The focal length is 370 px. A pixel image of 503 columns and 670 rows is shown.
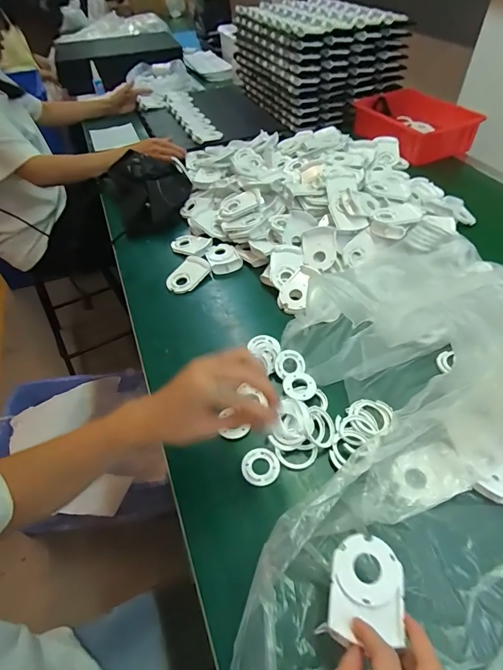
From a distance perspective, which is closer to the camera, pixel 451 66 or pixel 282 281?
pixel 282 281

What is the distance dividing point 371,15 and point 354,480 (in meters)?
1.243

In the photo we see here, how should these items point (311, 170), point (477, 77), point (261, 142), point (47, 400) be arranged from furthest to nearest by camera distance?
point (477, 77), point (47, 400), point (261, 142), point (311, 170)

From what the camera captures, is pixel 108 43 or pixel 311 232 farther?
pixel 108 43

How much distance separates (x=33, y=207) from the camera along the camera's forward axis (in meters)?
1.128

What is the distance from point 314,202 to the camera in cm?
73.4

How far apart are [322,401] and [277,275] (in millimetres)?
249

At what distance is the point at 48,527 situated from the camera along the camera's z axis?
1.042 m

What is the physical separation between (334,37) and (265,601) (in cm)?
123.5

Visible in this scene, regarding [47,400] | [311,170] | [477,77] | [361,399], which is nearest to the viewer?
[361,399]

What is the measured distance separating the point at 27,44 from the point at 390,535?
2606mm

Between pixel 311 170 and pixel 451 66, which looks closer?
pixel 311 170

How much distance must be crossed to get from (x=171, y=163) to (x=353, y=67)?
2.103 ft

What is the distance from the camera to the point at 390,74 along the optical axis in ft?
3.714

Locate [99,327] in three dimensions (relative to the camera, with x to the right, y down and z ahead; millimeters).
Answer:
(-739, -35, 1820)

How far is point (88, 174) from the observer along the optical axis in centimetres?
94.2

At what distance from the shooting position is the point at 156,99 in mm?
1286

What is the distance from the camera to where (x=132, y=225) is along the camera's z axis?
0.822 m

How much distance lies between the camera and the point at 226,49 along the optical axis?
1757mm

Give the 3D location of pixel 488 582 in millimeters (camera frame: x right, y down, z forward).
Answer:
(223, 233, 353)

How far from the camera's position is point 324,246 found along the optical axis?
0.666 meters

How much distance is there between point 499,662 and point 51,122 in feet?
5.302

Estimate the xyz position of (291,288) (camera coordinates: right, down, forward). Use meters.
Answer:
(0.068, -0.079, 0.633)
